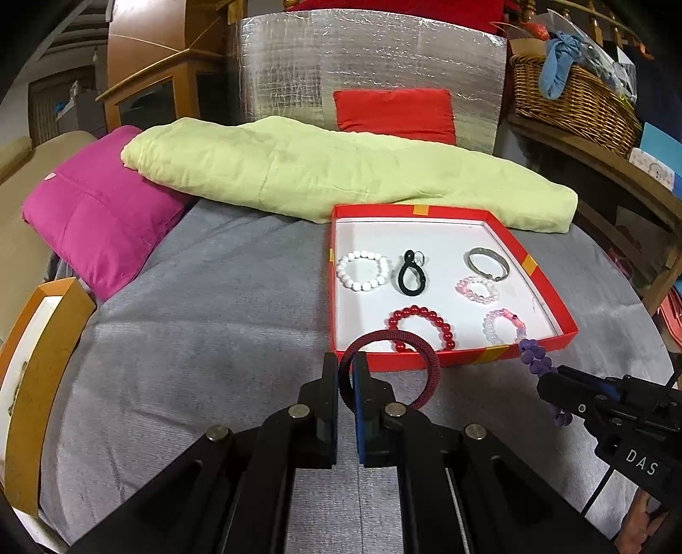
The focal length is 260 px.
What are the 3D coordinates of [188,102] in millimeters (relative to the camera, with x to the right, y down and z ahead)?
(-469, -586, 542)

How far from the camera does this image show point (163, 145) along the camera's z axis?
0.295 m

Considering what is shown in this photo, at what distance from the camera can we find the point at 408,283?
0.282 m

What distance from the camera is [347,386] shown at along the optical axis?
0.384ft

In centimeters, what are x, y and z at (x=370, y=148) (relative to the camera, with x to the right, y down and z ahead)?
(5.4, -26.0, 42.0)

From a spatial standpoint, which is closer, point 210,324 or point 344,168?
point 210,324

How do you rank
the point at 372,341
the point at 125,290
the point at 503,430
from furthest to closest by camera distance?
the point at 125,290
the point at 503,430
the point at 372,341

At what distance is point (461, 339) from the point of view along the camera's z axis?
0.736 ft

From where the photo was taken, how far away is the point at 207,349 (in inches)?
8.77

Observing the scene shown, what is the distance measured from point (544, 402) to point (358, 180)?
37.2cm

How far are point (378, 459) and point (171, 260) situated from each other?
1.216ft

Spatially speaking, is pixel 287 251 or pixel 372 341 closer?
pixel 372 341

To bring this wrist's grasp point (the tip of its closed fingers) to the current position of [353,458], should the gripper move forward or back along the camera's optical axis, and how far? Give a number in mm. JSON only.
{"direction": "forward", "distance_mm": 26}

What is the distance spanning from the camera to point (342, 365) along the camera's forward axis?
122 millimetres

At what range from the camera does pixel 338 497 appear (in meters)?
0.135

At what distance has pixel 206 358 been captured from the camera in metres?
0.216

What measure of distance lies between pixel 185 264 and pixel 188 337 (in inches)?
5.27

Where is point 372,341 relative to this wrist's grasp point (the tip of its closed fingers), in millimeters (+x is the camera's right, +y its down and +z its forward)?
(17, -10, 1)

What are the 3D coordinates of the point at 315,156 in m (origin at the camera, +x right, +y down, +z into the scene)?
(-0.041, -0.218, 0.377)

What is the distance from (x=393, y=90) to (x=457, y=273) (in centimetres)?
77.8

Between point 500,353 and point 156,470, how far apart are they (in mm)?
308

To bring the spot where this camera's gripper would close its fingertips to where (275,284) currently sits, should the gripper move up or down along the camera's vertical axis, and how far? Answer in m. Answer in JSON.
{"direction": "up", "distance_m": 0.044}

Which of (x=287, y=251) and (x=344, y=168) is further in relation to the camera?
(x=344, y=168)

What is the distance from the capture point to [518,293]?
269mm

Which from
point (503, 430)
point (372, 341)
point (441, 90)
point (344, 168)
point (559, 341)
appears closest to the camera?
point (372, 341)

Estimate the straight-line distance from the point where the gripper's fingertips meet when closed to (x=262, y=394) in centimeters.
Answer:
10.1

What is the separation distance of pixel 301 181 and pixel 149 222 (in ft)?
0.867
